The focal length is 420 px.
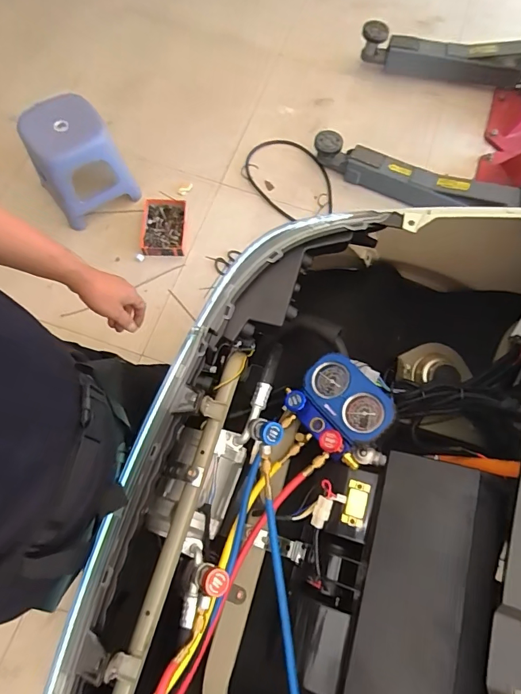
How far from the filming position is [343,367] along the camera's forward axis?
68.3 centimetres

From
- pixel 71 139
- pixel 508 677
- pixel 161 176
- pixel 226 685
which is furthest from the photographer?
pixel 161 176

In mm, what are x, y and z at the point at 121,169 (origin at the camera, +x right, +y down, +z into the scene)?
(-530, -677, 1607)

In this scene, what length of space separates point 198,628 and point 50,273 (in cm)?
48.2

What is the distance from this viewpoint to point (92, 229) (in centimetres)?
158.9

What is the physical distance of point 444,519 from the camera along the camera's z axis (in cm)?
54.9

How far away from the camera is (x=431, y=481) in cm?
58.0

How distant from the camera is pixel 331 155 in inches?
68.70

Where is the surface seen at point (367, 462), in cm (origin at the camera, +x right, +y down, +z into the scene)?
(16.5, 17.9, 65.1)

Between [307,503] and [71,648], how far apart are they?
346 mm

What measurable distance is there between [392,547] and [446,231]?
1.983 feet

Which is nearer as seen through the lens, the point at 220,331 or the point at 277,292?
the point at 220,331

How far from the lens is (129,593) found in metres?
0.694

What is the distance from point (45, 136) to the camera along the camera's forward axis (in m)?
1.408

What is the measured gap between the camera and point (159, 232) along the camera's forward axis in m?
1.614

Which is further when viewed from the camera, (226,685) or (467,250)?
(467,250)

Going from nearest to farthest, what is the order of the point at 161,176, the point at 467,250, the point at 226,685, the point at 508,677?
the point at 508,677 → the point at 226,685 → the point at 467,250 → the point at 161,176

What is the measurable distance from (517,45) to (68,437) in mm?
2486

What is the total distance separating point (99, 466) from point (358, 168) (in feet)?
5.414

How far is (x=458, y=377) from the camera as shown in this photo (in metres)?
0.750

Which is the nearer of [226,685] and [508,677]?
[508,677]

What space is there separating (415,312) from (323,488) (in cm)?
48.6

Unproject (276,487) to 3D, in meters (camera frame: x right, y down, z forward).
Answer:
(0.026, 0.226, 0.675)
